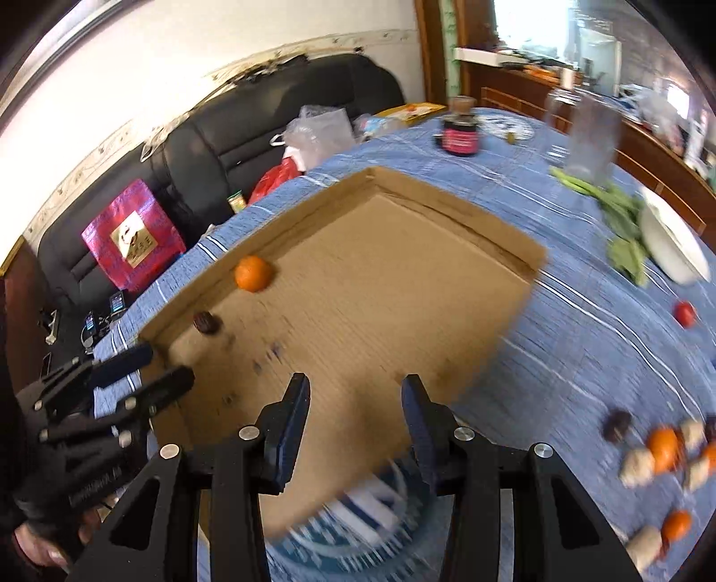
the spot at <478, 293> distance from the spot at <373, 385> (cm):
10.9
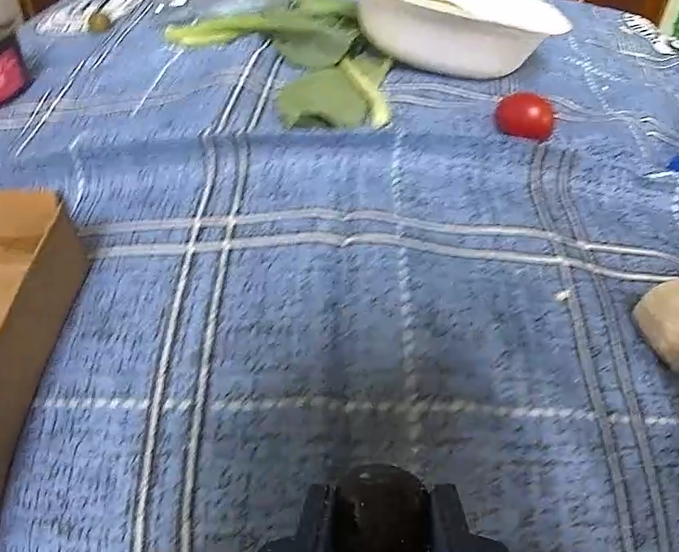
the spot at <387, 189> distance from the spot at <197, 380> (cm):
11.8
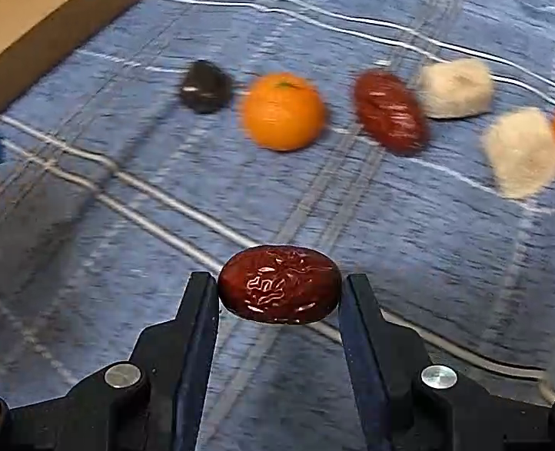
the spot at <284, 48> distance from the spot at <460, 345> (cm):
18.1
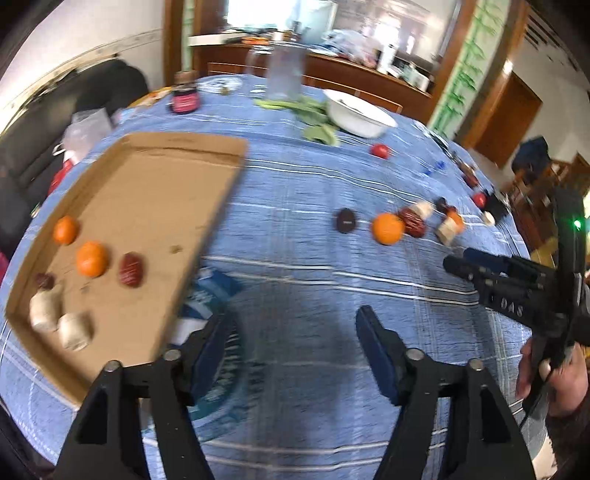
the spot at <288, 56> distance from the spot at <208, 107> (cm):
19.1
